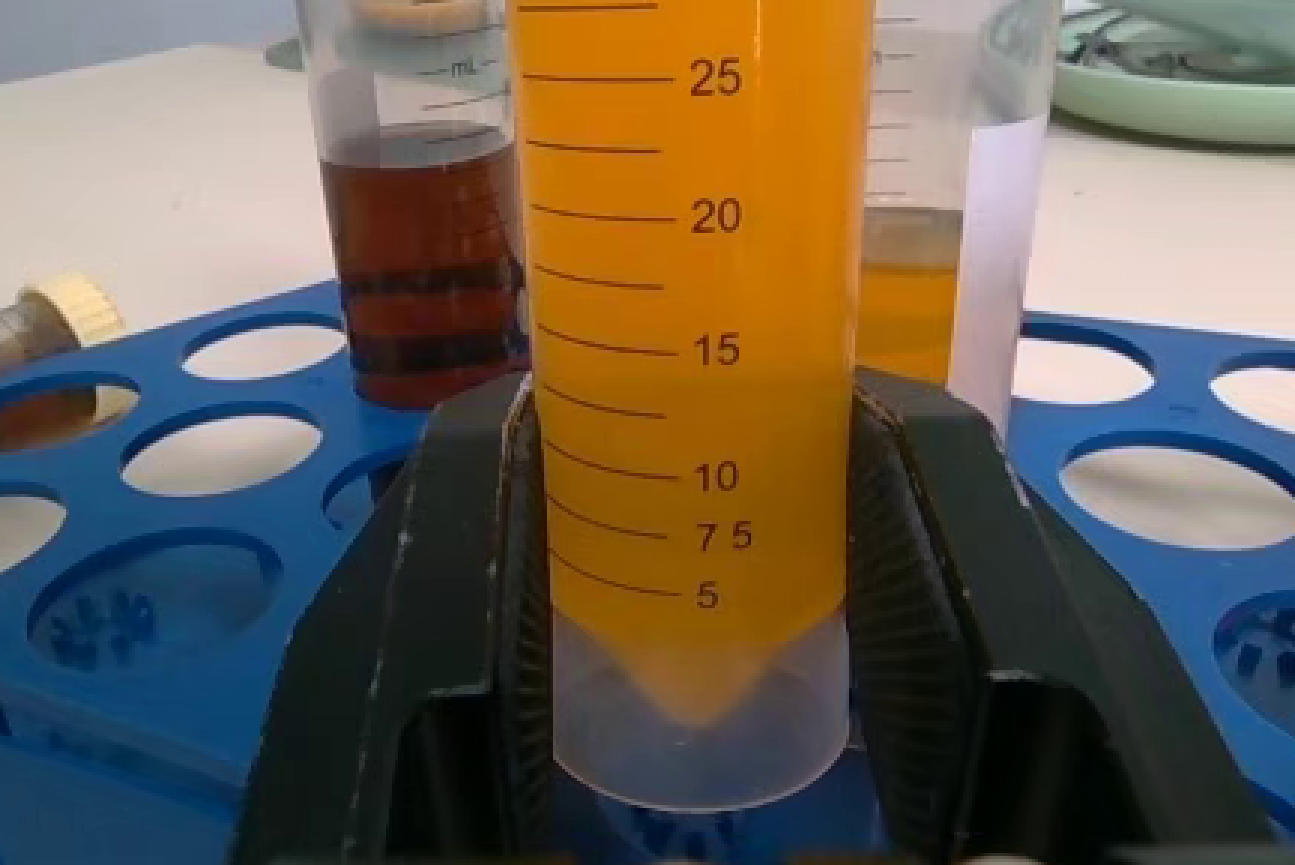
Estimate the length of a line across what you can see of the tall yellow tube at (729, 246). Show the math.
Real size ≈ 2.6 cm
Edges: (527, 246), (859, 246)
Apparent size = 859 - 527 = 332 px
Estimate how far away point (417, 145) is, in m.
0.156
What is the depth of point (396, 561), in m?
0.076
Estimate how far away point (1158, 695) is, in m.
0.064
